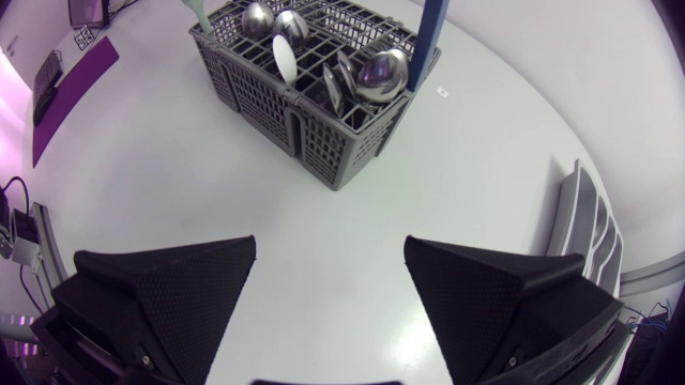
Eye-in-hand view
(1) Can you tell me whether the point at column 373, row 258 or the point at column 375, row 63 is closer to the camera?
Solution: point at column 375, row 63
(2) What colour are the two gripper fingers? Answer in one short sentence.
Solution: The gripper fingers are black.
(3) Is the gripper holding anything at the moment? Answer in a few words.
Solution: No, nothing
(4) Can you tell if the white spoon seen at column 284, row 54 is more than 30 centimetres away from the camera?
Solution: No
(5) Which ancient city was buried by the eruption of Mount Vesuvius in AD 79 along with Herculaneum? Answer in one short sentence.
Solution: The city was Pompeii.
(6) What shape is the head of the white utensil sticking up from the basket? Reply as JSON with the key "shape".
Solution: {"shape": "oval"}
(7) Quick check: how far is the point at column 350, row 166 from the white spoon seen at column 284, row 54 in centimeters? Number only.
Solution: 10.9
